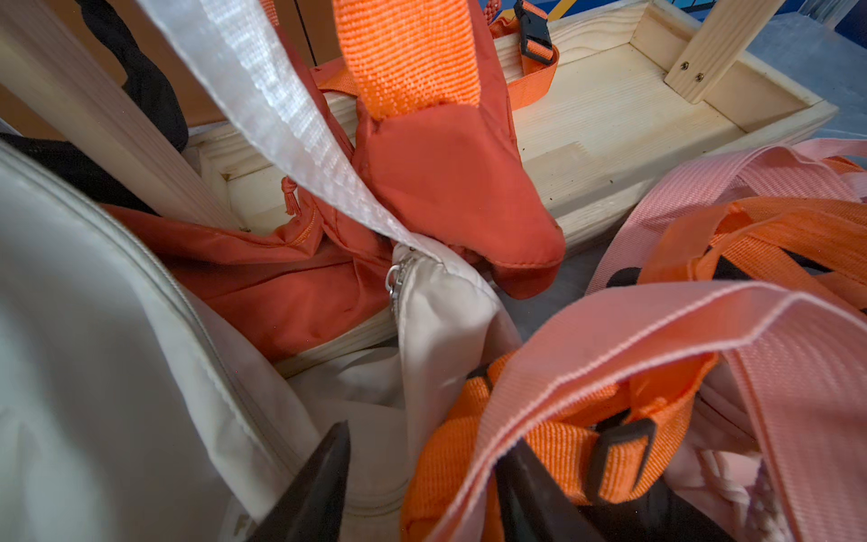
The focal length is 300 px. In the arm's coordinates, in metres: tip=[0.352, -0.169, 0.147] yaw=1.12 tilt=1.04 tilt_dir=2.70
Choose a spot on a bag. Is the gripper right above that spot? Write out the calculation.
Bag: pixel (612, 352)
Going straight down, the gripper lands at: (425, 440)
Error right in the image ≈ 0.046 m
Error up in the image ≈ 0.013 m
Image right, in the arm's axes = (cos(yaw), sin(yaw)) = (cos(1.12), sin(1.12)) = (0.436, 0.900)
Image up, in the arm's axes = (-sin(yaw), cos(yaw)) = (-0.900, 0.436)
Move = error right * image right + error up * image up = 0.046 * (0.436, 0.900) + 0.013 * (-0.900, 0.436) = (0.008, 0.047) m
Goal = tip + move = (0.352, -0.169) + (0.008, 0.047) = (0.360, -0.122) m
Distance to move = sqrt(0.008^2 + 0.047^2) = 0.048 m
Lined up (within 0.02 m)? 0.048 >= 0.02, so no
